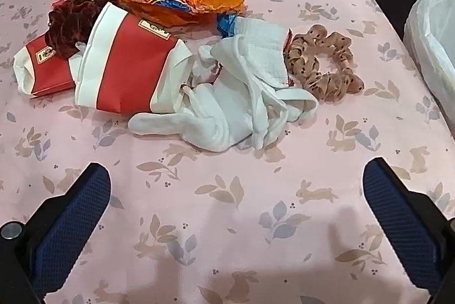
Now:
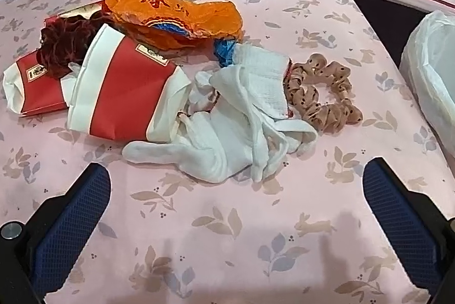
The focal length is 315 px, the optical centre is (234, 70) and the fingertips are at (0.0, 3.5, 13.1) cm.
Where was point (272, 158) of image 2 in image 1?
[272, 125]
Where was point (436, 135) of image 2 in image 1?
[439, 104]
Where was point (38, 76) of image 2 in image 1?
[47, 58]
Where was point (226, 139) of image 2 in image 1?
[228, 109]
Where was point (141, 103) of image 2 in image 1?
[144, 77]
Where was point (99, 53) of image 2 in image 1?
[103, 31]
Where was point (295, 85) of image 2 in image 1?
[295, 54]
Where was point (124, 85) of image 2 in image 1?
[128, 60]
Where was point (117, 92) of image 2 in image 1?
[122, 67]
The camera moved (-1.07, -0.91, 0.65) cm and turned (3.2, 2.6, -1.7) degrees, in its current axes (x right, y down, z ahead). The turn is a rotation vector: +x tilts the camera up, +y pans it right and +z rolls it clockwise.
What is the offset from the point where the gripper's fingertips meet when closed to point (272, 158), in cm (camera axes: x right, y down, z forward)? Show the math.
In image 1: (272, 125)
Lens distortion: small
With the camera's turn undone = (272, 125) rotated by (-3.2, -2.6, 1.7) degrees = (256, 144)
Shift in x = 256 − 272 = -16 px
Pixels from centre = 256 − 234 = 22 px
Depth = (focal length × move right − pixels from centre × move ahead) ÷ shift = (315 × (-1.07) − 22 × 0.65) ÷ (-16) = (-337.05 − 14.3) ÷ (-16) = -351.35 ÷ (-16) = 22.0 cm
Right of the camera ≈ 2.7 cm
Down from the camera ≈ 6.3 cm
From the fingertips = (right, down, depth) − fingertips = (2.7, 6.3, 22.0) − (0.0, 3.5, 13.1) = (2.7, 2.8, 8.9) cm
Between the fingers? no
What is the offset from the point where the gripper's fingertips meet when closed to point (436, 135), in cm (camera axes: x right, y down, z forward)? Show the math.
In image 1: (439, 104)
Lens distortion: too large to triangulate
Depth by eye ≈ 25.0 cm
Right of the camera ≈ 19.3 cm
Down from the camera ≈ 6.2 cm
From the fingertips = (right, down, depth) − fingertips = (19.3, 6.2, 25.0) − (0.0, 3.5, 13.1) = (19.3, 2.7, 11.9) cm
Between the fingers? no
